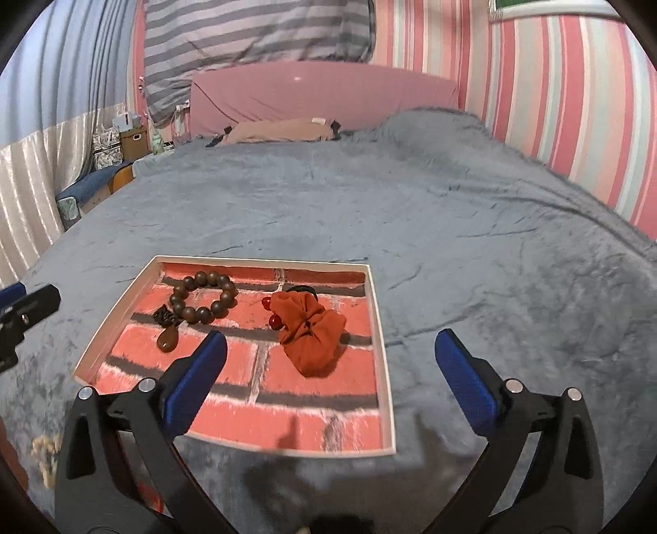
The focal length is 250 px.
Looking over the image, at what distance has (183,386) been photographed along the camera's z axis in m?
0.07

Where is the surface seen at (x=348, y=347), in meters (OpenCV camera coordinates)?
(0.022, 0.094, 0.267)

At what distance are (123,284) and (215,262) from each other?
186 millimetres

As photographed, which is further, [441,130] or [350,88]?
[350,88]

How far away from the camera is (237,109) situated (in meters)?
1.48

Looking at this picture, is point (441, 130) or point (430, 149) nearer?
point (430, 149)

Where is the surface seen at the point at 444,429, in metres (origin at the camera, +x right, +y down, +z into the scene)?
(0.108, 0.156, 0.181)

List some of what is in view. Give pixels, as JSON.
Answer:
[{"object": "bracelet", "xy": [204, 297]}]

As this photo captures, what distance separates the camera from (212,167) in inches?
33.72

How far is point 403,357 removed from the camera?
0.26 meters

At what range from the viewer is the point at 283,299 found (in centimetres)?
25.1

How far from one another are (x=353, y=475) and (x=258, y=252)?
0.35 m

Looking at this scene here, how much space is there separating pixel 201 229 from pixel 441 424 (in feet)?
1.71

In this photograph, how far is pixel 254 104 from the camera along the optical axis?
4.855 ft

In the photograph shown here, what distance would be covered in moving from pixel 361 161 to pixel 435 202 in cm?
43.6

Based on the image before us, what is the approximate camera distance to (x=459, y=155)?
71.8 cm

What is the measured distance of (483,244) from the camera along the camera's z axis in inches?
16.55

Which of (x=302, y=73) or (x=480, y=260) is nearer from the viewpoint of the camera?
(x=480, y=260)
